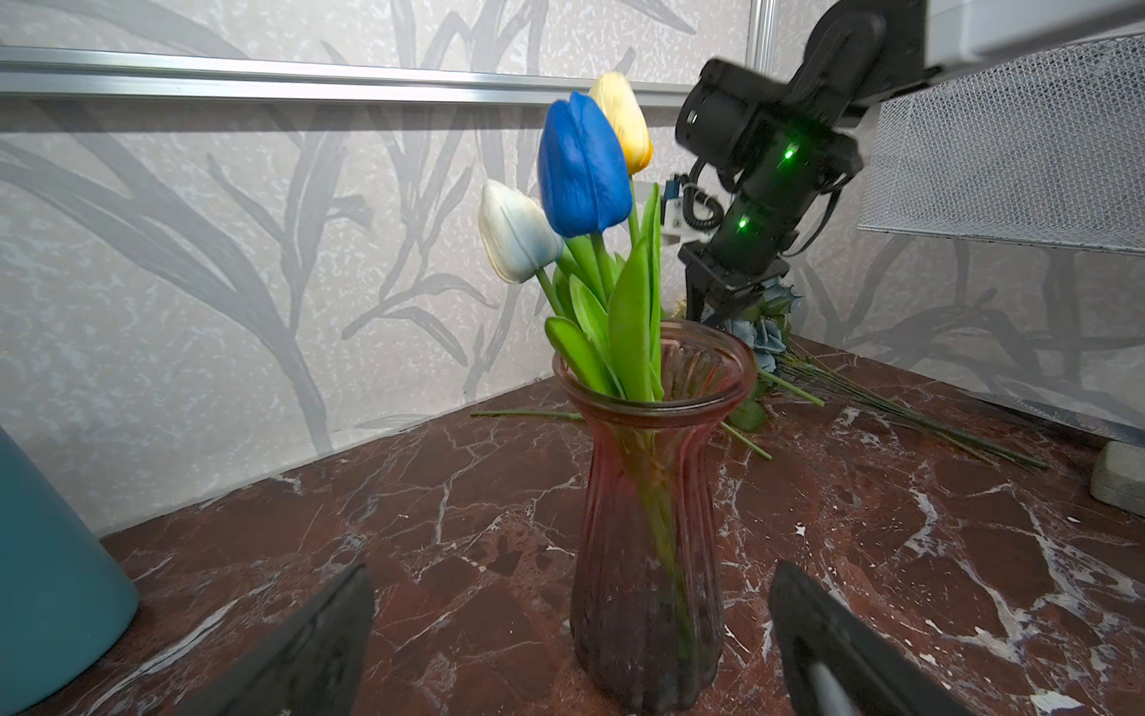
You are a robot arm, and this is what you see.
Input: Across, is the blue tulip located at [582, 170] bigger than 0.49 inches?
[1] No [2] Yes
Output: 2
